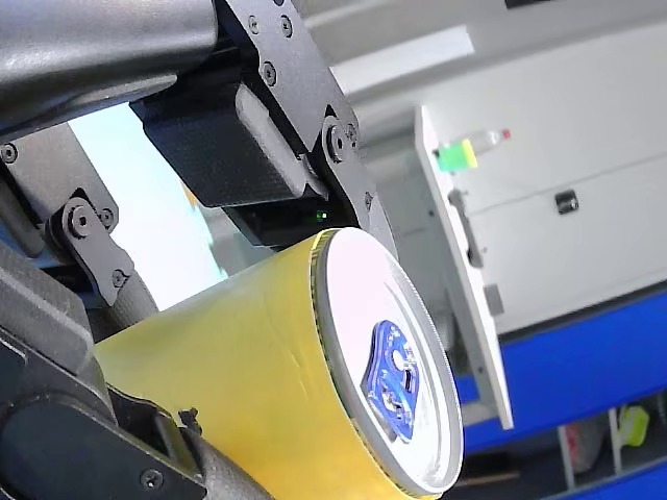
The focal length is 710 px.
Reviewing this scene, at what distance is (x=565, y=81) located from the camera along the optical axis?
2.198m

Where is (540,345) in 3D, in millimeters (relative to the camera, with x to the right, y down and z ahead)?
(993, 232, 2574)

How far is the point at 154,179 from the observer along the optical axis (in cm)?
49.7

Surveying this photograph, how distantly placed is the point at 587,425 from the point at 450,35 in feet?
6.476

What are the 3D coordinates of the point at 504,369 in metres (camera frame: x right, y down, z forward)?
(0.863, 0.328, 2.636)

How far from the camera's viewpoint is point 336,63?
2533 mm

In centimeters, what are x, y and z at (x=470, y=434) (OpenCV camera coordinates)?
(78.3, 62.9, 282.9)

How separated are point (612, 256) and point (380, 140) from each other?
0.996m

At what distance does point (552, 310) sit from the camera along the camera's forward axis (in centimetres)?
252.2

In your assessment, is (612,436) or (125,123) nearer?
(125,123)

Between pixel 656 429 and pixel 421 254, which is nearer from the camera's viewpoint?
pixel 421 254

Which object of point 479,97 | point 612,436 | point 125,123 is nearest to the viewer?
point 125,123

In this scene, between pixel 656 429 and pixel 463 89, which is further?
pixel 656 429

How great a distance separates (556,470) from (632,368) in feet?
2.930

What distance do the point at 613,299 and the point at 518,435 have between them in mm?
721

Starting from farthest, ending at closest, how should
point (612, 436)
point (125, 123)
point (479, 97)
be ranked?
1. point (612, 436)
2. point (479, 97)
3. point (125, 123)

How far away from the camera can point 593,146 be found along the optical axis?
226.2cm

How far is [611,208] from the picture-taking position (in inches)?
91.92

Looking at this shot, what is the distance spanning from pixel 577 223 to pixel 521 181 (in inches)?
10.86

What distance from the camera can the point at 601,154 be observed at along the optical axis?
226.6 centimetres

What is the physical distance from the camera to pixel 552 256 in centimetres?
243.7

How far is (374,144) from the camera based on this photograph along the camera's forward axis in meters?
2.376

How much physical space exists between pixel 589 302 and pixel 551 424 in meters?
0.579
